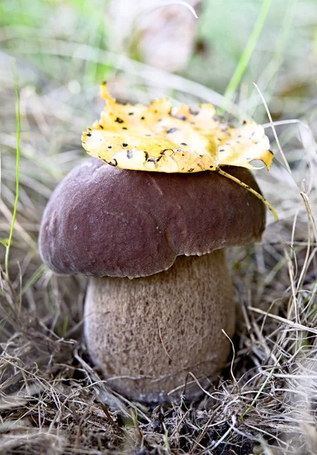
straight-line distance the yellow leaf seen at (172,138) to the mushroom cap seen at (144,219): 3.6 cm.
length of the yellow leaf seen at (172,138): 6.5 cm.
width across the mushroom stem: 4.8 cm.
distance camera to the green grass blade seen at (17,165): 20.7 cm.
